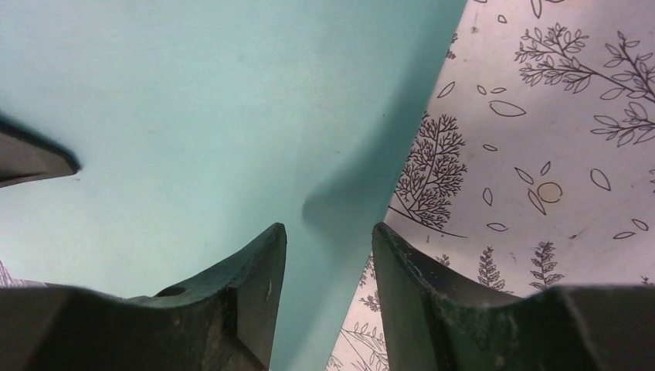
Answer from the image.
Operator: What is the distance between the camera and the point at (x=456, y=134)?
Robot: Roughly 122 mm.
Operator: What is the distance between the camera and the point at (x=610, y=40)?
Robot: Roughly 93 mm.
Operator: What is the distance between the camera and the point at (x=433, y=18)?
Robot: Roughly 113 mm.
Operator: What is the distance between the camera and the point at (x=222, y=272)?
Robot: Roughly 90 mm.
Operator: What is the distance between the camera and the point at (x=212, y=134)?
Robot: Roughly 153 mm.
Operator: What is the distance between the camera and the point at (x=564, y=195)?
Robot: Roughly 111 mm.
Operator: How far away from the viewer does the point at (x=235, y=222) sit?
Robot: Roughly 172 mm.
